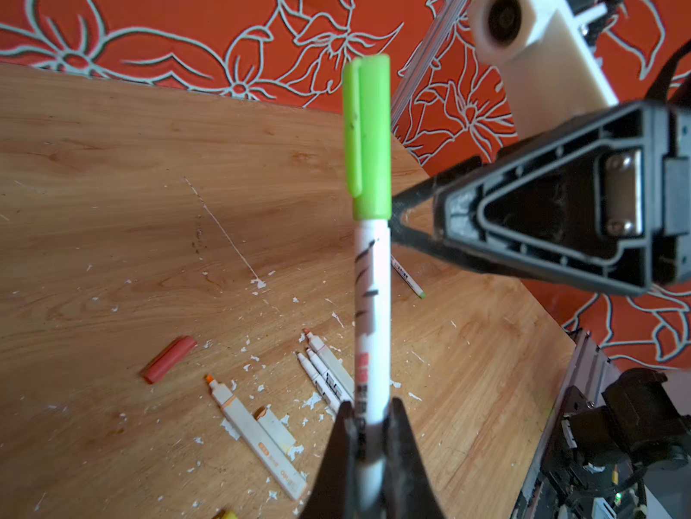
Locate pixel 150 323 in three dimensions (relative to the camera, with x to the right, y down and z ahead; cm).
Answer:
(-17.5, 5.3, 27.8)

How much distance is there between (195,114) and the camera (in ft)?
1.547

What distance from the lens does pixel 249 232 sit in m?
0.384

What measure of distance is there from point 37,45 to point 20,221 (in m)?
0.275

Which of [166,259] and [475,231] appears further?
[166,259]

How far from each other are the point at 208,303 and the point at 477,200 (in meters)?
0.289

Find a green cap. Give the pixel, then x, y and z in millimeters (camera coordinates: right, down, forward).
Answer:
(369, 134), at (6, -30, 74)

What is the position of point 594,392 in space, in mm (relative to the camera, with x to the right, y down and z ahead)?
(461, 230, 514)

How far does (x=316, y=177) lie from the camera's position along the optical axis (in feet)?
1.703

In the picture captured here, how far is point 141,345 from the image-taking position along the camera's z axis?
10.46 inches

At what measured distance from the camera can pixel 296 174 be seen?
1.635 feet

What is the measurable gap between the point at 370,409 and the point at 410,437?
0.013 metres

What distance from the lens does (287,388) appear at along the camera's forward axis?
0.295 meters

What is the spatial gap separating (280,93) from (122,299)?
1.674 feet

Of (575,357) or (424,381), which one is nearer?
(424,381)

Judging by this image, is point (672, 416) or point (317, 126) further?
point (317, 126)

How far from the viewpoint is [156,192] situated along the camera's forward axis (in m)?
0.359

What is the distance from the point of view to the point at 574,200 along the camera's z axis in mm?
106
